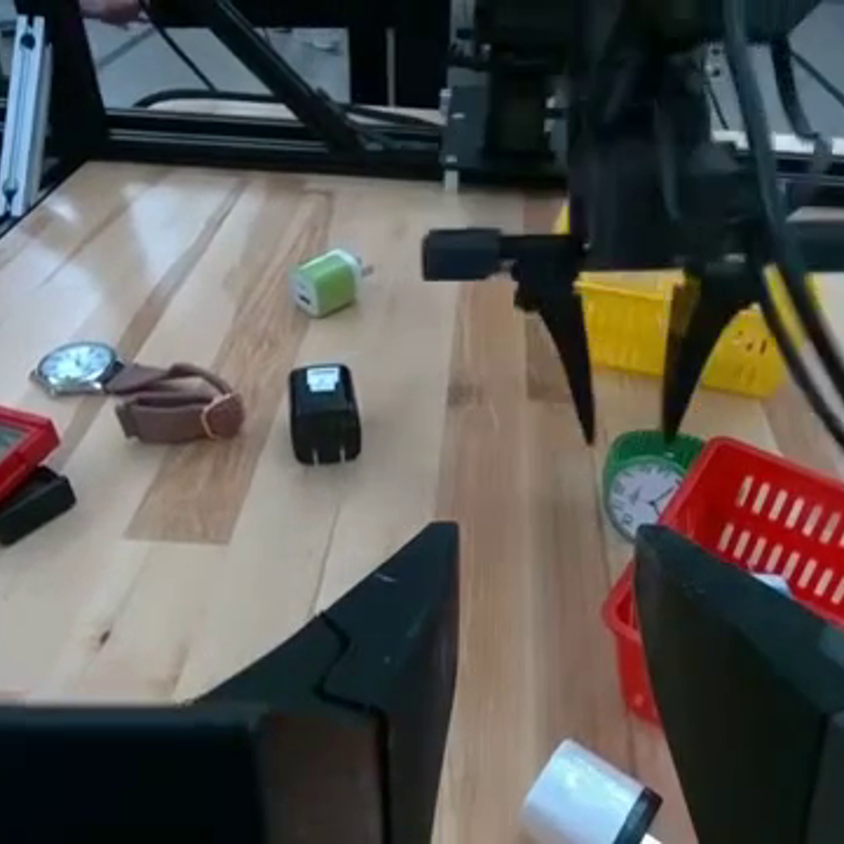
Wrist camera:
How far forward, along the gripper's axis, is the watch at (650, 460) from the tips of the jaws?
Around 8.7 inches forward.
Relative to the hand, does the brown strap at (165, 413) fall on the left or right?
Left for the brown strap at (165, 413).
What's the left-right separation from the fingertips to the watch at (650, 460)?
That's 2.7 inches to the right.
What forward advance puts the fingertips level with the brown strap at (165, 413)?
About 9.6 inches along the axis.
